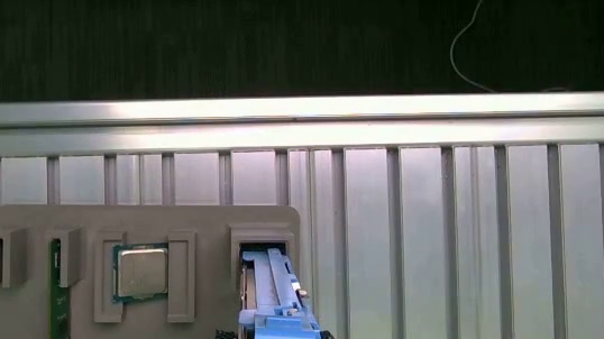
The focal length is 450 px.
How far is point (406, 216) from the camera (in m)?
0.316
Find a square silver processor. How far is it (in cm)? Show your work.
Pixel: (143, 265)
Edges: (141, 248), (141, 298)
Apparent size = 298 - 248 = 50 px
Actual size ~ 3.2 cm
Distance from the camera = focal length * actual size / apparent size = 450 * 3.2 / 50 = 28.8 cm
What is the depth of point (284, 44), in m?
1.136
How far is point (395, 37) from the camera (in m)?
1.153
